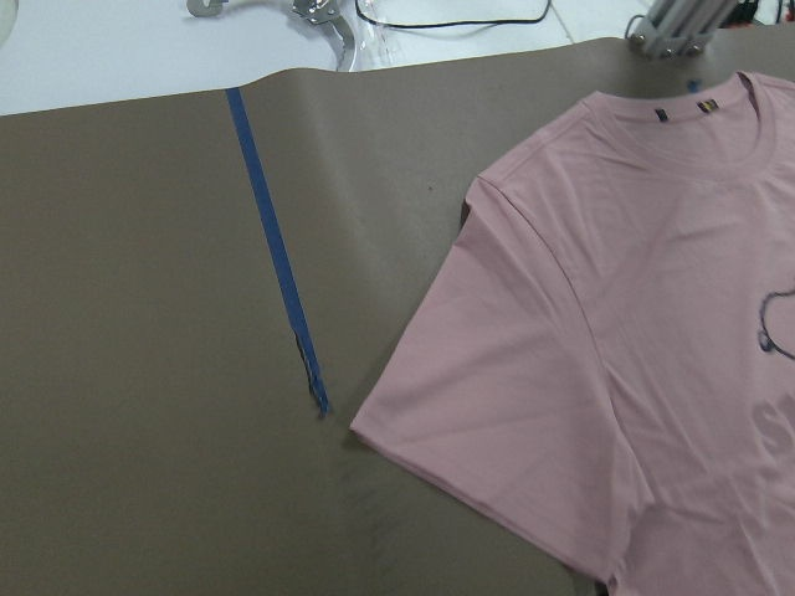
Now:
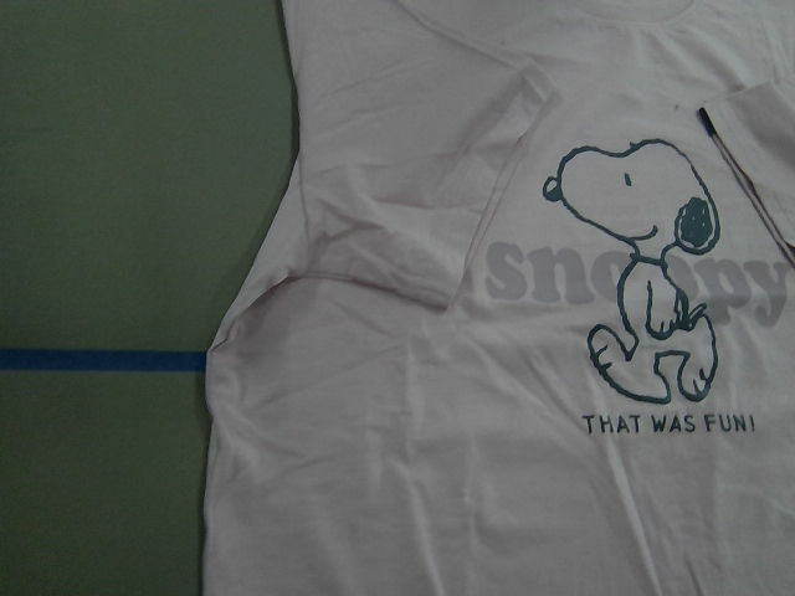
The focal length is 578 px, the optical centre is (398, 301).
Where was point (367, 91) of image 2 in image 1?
[603, 312]
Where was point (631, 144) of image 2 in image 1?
[794, 279]
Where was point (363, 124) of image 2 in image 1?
[615, 343]
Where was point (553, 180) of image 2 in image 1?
[762, 334]
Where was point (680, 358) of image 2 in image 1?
out of view
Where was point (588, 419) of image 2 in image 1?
out of view
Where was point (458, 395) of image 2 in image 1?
[794, 552]
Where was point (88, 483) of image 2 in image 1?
out of view
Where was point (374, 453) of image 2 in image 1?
out of view
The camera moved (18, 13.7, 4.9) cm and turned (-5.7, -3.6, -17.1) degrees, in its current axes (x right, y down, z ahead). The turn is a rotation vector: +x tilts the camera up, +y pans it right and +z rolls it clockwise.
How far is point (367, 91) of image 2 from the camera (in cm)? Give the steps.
Same point in image 1: (603, 312)
Lens distortion: small
With the camera's turn undone = (603, 312) rotated by (5.7, 3.6, 17.1) degrees = (640, 322)
Disparity in x = 640 - 367 = 273 px
Pixels from centre = 640 - 398 = 242 px
Depth = (focal length * move right - pixels from centre * move ahead) / disparity = (578 * 18 - 242 * 4.9) / 273 = (10404 - 1185.8) / 273 = 9218.2 / 273 = 33.8 cm
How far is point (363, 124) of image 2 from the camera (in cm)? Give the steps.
Same point in image 1: (615, 343)
Lens distortion: small
With the camera's turn undone = (615, 343) rotated by (5.7, 3.6, 17.1) degrees = (641, 355)
Disparity in x = 641 - 363 = 278 px
Pixels from centre = 641 - 398 = 243 px
Depth = (focal length * move right - pixels from centre * move ahead) / disparity = (578 * 18 - 243 * 4.9) / 278 = (10404 - 1190.7) / 278 = 9213.3 / 278 = 33.1 cm
